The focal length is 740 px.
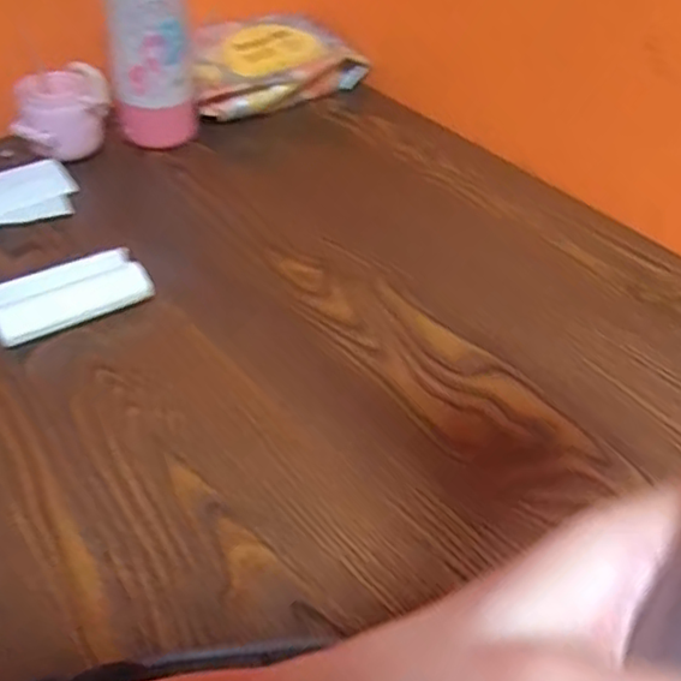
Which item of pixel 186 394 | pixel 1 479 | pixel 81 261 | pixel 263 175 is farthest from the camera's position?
pixel 263 175

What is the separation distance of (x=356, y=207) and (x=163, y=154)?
194mm

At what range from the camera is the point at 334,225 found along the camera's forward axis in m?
0.756

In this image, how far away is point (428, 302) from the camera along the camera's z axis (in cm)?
82.4

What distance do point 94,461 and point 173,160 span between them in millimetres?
338

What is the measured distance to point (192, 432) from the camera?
0.456 m

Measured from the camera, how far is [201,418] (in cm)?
46.4

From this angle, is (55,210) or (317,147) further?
(317,147)

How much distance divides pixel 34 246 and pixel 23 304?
0.098 m

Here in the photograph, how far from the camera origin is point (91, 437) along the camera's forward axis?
0.443 meters

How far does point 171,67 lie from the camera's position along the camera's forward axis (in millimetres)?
630

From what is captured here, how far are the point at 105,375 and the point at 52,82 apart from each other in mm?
291

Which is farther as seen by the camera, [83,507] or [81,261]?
[81,261]

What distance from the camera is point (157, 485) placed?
0.426 meters

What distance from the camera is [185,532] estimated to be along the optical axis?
16.05 inches

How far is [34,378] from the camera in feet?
1.584

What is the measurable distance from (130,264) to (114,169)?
167mm

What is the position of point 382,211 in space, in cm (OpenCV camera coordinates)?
(4.2, -13.0, 75.9)

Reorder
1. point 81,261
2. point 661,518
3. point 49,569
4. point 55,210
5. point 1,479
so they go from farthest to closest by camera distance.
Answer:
point 55,210, point 81,261, point 1,479, point 49,569, point 661,518

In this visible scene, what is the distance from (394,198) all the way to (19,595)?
519mm

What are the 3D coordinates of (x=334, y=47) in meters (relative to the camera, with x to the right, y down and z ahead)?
(-0.007, -0.301, 0.774)

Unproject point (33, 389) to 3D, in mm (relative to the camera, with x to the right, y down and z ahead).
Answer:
(-200, 32, 476)

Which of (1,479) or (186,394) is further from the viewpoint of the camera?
(186,394)
